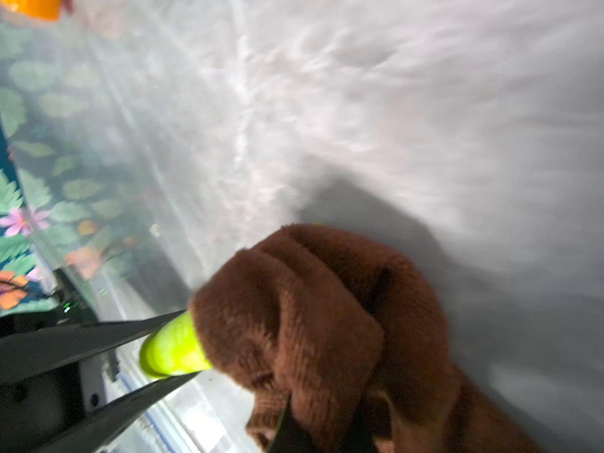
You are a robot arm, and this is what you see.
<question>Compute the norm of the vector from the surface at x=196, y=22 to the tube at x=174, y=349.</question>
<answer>14 cm</answer>
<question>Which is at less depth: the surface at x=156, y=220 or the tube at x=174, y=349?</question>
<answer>the tube at x=174, y=349</answer>
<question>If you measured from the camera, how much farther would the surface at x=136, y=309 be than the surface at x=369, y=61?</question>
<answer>18 cm</answer>
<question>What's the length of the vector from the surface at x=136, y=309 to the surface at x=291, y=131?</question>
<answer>24 cm</answer>
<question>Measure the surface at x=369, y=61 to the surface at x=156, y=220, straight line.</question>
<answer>16 cm</answer>
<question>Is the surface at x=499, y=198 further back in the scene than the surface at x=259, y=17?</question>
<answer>no</answer>
